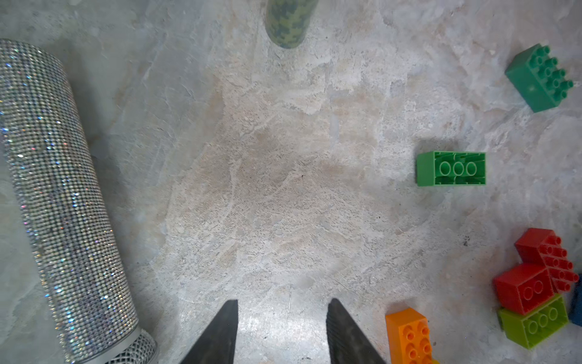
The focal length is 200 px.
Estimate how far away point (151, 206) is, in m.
0.165
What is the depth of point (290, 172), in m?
0.187
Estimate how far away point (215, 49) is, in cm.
17.7
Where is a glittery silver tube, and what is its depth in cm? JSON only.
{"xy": [56, 189], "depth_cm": 12.4}
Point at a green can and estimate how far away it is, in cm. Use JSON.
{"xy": [288, 21], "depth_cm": 16.0}
